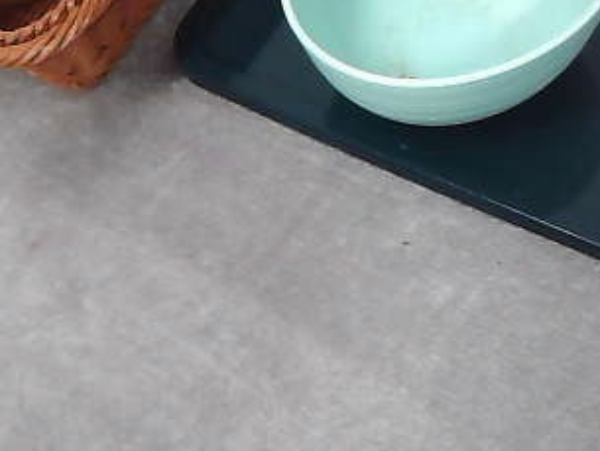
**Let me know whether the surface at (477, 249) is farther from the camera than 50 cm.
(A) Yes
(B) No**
(B)

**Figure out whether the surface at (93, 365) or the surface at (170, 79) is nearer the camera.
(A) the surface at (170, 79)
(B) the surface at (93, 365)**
(B)

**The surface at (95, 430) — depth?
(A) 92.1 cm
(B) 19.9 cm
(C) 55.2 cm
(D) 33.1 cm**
(D)

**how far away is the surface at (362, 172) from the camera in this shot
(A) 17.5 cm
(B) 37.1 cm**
(B)

